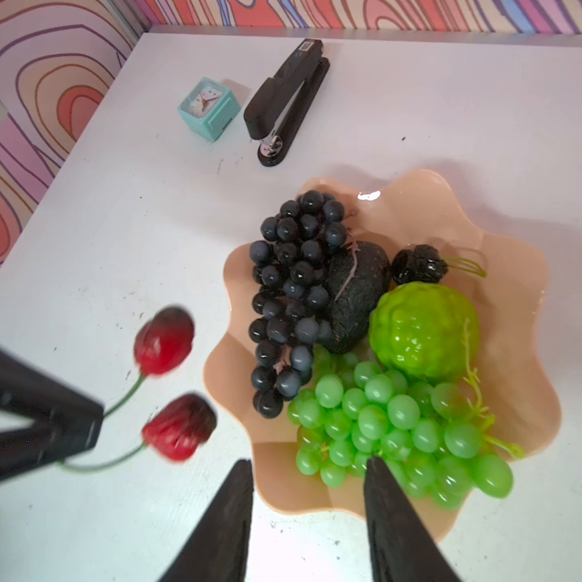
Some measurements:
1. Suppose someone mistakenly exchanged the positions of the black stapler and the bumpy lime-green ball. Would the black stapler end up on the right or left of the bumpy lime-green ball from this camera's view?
right
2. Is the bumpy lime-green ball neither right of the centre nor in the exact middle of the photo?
no
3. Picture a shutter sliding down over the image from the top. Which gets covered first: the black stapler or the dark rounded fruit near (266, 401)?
the black stapler
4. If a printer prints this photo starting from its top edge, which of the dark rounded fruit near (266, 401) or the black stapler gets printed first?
the black stapler
